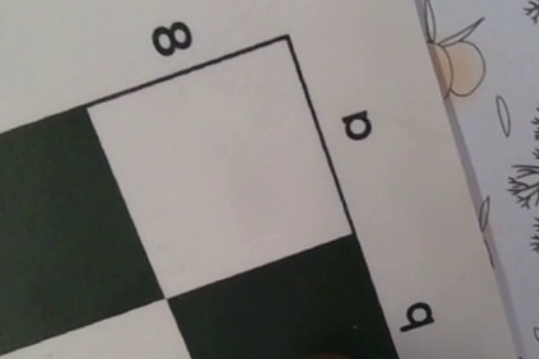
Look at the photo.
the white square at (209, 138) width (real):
36 mm.
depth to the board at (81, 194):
114 mm.
